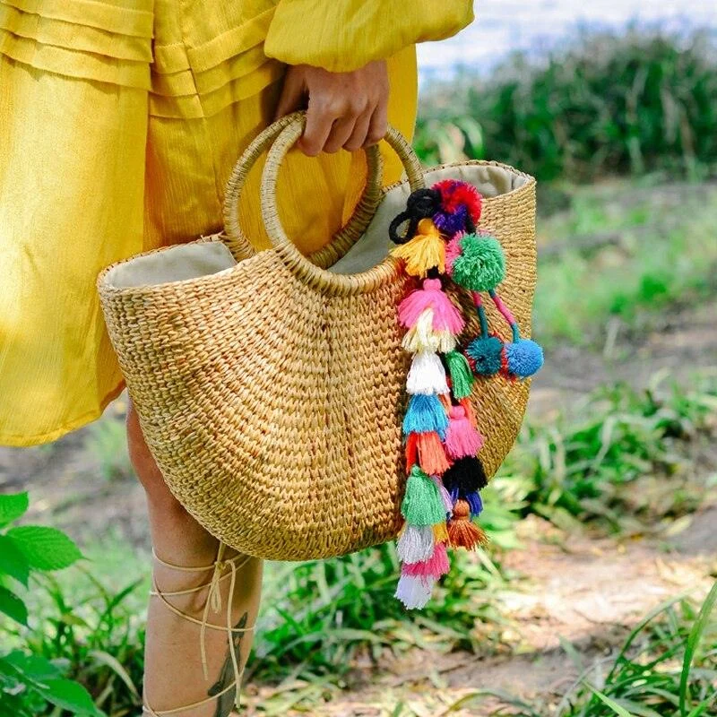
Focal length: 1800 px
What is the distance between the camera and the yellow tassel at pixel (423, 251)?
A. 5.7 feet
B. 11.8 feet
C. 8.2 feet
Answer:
A
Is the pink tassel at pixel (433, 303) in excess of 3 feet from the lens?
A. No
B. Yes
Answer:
B
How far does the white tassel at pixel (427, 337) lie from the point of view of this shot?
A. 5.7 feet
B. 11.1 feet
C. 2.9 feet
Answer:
A
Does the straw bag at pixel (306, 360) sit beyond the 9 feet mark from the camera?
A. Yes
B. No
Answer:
B
